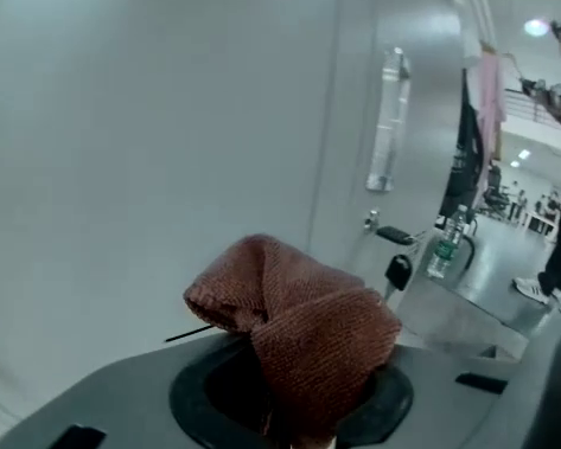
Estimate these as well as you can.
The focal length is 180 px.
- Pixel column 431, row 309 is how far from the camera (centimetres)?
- 60.0 centimetres
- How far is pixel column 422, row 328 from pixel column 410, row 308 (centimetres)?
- 12.1 centimetres
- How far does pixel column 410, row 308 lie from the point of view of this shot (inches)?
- 26.6 inches
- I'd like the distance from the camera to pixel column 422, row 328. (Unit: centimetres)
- 62.6 centimetres
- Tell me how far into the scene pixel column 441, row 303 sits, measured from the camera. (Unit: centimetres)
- 56.5 centimetres
